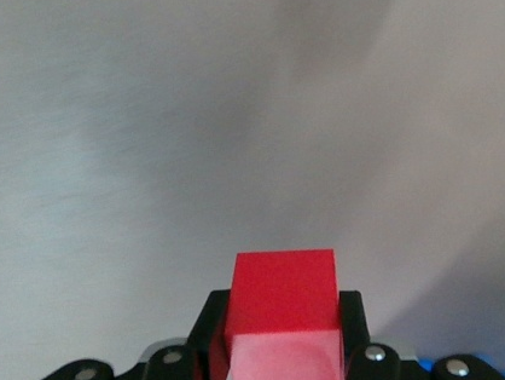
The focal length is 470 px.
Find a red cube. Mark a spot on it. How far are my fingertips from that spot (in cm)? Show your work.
Where the fingertips would meet: at (285, 314), depth ≈ 16.4 cm
Red cube: at (282, 329), depth ≈ 13.9 cm
Forward = object depth - fingertip depth = 13.9 - 16.4 = -2.5 cm
Right of the fingertips ≈ 0.1 cm
Down from the fingertips ≈ -0.4 cm
Distance = sqrt(forward^2 + right^2 + down^2) = sqrt((-2.5)^2 + 0.1^2 + (-0.4)^2) = 2.5 cm
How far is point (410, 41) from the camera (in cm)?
25.1
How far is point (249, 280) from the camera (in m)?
0.15
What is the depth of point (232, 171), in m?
0.27
